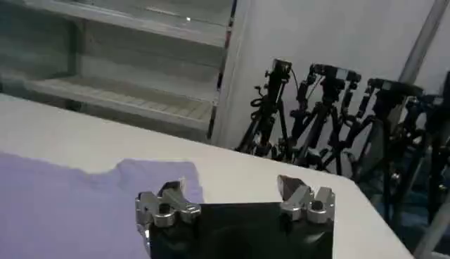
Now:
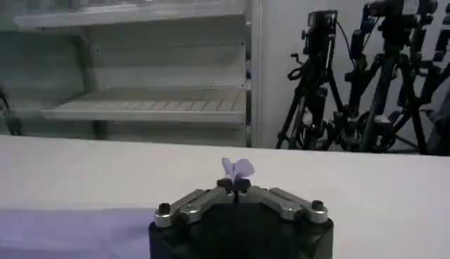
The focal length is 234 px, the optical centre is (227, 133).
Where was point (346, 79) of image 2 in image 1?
[291, 115]
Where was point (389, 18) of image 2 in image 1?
[327, 78]
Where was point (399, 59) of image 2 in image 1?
[330, 109]
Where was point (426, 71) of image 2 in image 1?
[351, 123]
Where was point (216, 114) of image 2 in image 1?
[185, 119]
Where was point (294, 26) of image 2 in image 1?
[264, 64]
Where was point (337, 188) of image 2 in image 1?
[254, 176]
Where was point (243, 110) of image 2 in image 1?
[208, 121]
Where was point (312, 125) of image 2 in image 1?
[260, 144]
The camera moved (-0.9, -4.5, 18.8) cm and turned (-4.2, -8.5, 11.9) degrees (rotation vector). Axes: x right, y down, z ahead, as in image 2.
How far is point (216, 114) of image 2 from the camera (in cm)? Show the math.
Match in image 1: (185, 119)
Lens distortion: small
Corrected for the turn = (185, 119) rotated by (4.2, 8.5, -11.9) degrees = (216, 107)
Disparity in y = 107 - 114 = -7 px, too small to triangulate
Depth by eye ≈ 86.4 cm
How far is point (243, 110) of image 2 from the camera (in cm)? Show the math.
Match in image 1: (208, 121)
Lens distortion: small
Corrected for the turn = (208, 121) rotated by (4.2, 8.5, -11.9) degrees = (239, 104)
Disparity in y = 104 - 110 = -6 px, too small to triangulate
Depth by eye ≈ 89.5 cm
